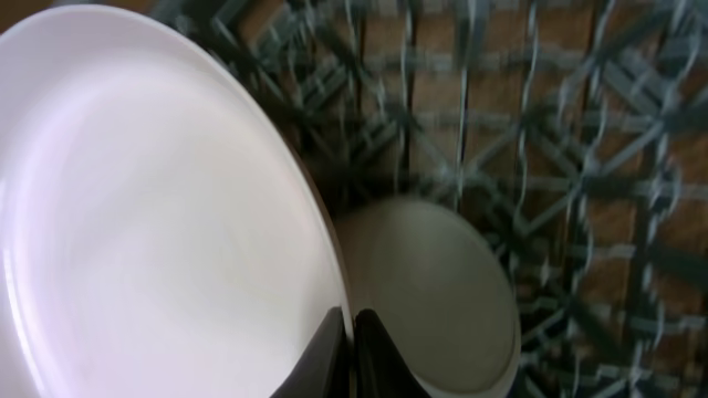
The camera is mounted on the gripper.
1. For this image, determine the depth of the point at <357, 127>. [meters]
Maybe 0.252 m.
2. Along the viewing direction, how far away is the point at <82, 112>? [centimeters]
Around 14.7 cm.
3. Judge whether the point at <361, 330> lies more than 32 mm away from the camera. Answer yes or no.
yes
